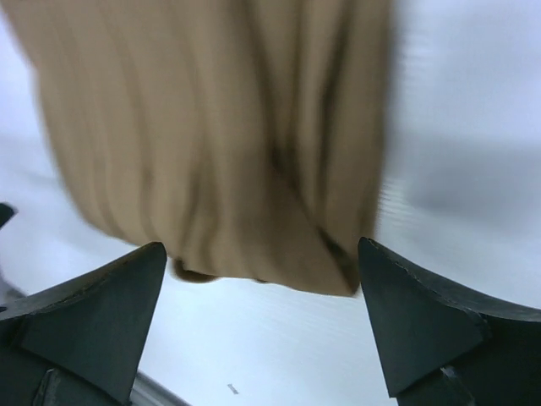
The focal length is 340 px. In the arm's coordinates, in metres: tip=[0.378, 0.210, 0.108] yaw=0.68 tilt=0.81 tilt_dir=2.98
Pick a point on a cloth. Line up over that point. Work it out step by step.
Cloth: pixel (271, 101)
Where the gripper would land: (320, 214)
Offset right in the image ≈ -0.031 m
Offset up in the image ≈ 0.061 m
Image right, in the arm's axes = (cos(yaw), sin(yaw)) = (cos(0.68), sin(0.68)) = (0.778, 0.629)
Image up, in the arm's axes = (-sin(yaw), cos(yaw)) = (-0.629, 0.778)
Move = offset right * image right + offset up * image up = -0.031 * (0.778, 0.629) + 0.061 * (-0.629, 0.778) = (-0.062, 0.028) m
Goal = tip + move = (0.378, 0.210) + (-0.062, 0.028) = (0.316, 0.238) m
Length of the move = sqrt((-0.062)^2 + 0.028^2) = 0.068 m
Lined up before moving (within 0.02 m)? 0.068 >= 0.02, so no
